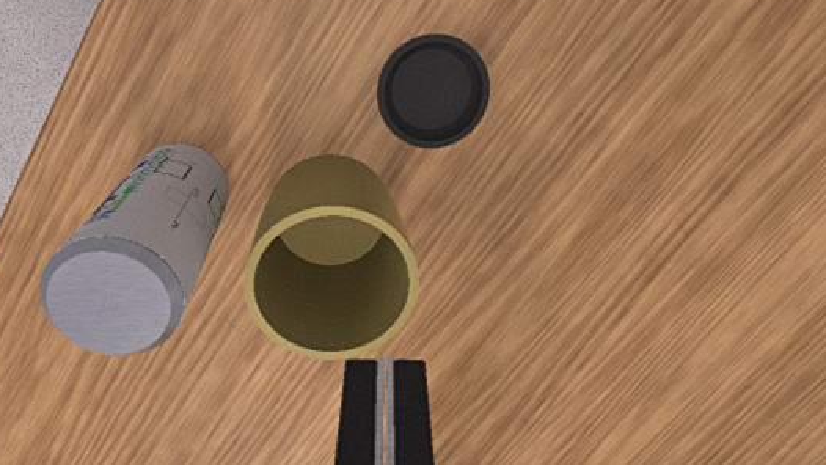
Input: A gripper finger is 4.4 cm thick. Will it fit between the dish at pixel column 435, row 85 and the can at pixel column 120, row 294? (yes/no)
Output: yes
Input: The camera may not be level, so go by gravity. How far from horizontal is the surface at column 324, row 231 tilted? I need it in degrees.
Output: 0°
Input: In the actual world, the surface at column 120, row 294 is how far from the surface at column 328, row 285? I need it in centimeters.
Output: 14.6 cm
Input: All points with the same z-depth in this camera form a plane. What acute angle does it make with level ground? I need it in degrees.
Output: 25°
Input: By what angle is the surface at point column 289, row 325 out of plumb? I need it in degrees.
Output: 0°
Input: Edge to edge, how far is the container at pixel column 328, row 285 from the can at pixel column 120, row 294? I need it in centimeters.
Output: 1.9 cm
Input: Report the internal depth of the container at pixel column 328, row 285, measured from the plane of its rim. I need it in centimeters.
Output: 8.7 cm
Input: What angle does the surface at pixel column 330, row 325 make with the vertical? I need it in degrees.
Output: 1°
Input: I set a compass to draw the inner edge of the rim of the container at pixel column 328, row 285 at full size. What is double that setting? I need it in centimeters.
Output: 7.3 cm
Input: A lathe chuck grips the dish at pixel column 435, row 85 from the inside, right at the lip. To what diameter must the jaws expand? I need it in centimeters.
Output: 5.5 cm
